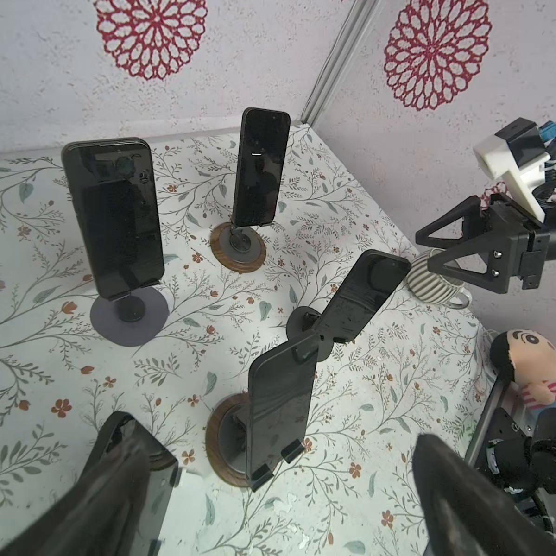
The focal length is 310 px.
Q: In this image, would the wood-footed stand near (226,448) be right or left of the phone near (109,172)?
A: right
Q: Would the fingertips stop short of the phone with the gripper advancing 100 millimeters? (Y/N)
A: Y
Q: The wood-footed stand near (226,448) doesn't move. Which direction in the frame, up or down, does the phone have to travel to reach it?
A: down
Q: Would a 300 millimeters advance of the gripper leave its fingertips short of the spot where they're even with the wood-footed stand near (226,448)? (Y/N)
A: N
